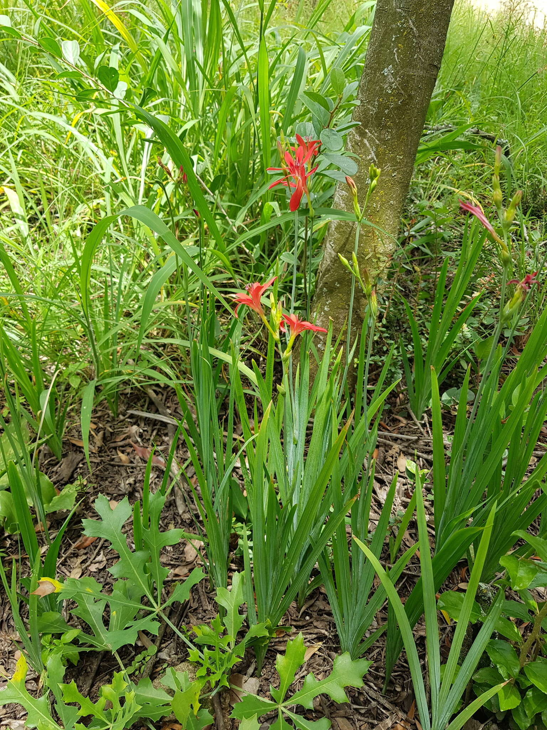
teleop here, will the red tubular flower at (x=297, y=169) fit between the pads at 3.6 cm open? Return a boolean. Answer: False
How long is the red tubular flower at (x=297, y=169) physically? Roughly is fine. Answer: 8 cm.
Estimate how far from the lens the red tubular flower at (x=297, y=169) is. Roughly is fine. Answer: 76 cm.
